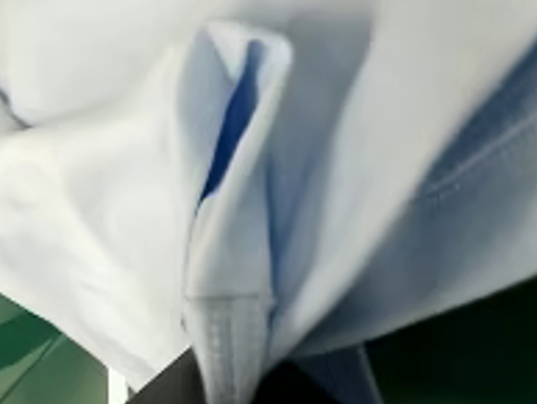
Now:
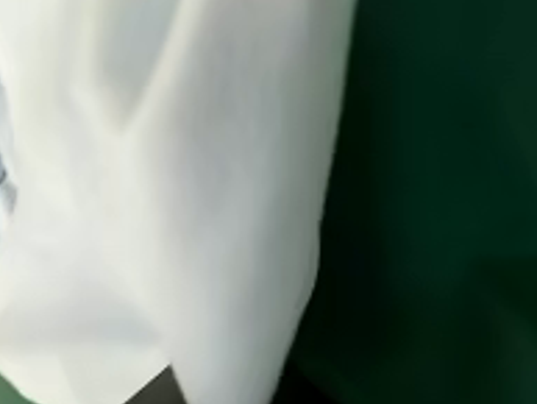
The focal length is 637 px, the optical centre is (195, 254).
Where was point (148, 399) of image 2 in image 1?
on the gripper
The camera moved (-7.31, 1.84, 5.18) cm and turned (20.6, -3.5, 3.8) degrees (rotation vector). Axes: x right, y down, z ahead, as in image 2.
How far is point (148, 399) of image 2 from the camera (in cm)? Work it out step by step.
Same point in image 1: it moves with the camera, so can't triangulate
Depth by eye ≈ 12.3 cm
